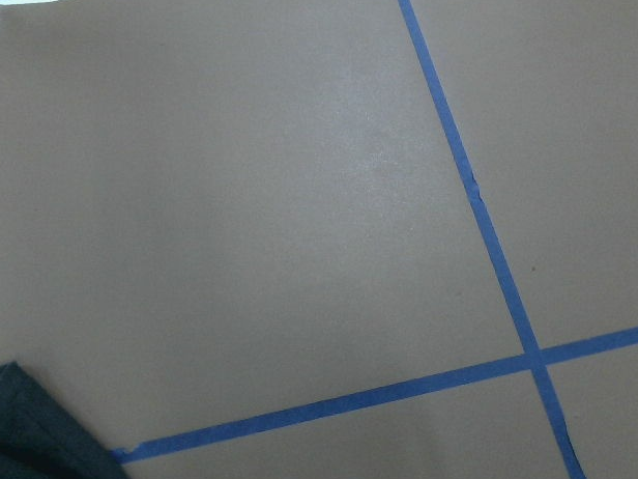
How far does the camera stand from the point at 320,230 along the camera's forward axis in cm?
34.5

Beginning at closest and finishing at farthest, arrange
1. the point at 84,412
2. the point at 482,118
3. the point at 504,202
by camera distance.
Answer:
the point at 84,412
the point at 504,202
the point at 482,118

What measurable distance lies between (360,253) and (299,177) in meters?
0.075

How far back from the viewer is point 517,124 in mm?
366

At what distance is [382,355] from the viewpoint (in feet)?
1.026

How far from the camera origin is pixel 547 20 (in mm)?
399

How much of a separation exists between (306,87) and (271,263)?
0.152 m

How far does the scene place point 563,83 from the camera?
14.84 inches

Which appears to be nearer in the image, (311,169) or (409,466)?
(409,466)

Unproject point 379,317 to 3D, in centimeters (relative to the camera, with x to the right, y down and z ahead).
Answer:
(4.0, 5.2, 32.1)

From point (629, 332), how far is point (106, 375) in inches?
13.45

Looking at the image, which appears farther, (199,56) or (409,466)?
(199,56)

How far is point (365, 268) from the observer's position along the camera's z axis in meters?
0.334

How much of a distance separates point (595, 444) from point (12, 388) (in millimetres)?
367

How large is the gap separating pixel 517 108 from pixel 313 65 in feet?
0.545

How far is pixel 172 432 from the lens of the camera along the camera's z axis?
30.2cm

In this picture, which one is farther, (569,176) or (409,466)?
(569,176)

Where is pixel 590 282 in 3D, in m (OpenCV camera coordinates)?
(0.182, 0.029, 0.321)

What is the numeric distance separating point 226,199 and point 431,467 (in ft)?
0.741

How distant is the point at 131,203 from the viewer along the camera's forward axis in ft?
1.184

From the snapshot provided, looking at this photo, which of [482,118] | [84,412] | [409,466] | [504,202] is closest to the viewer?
[409,466]

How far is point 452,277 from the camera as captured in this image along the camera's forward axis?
12.91 inches

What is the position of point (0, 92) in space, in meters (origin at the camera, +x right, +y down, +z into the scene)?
(-0.272, -0.125, 0.404)
